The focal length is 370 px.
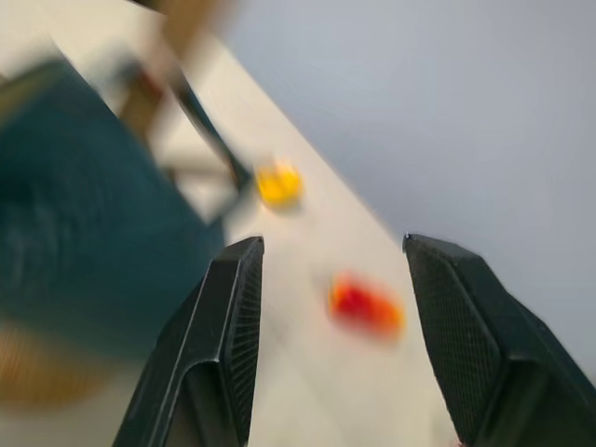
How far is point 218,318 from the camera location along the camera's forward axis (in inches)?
2.56

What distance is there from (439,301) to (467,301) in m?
0.013

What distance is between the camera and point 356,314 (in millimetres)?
393

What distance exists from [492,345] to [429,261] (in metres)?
0.027

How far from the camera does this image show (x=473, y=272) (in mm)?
72

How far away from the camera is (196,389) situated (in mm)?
59

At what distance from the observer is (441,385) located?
0.081 meters

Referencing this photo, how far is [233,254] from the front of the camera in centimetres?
8.2

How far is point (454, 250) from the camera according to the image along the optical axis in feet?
0.270

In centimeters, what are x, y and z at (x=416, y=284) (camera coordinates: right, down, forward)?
(3.2, 1.6, 9.5)

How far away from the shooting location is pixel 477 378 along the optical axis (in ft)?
0.212

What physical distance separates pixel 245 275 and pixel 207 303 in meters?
0.010

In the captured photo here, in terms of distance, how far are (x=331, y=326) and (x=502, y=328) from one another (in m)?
0.324

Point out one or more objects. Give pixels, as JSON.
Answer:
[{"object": "mug", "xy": [84, 204]}]

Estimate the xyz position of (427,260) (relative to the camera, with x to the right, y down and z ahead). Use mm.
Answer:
(31, 9, 86)
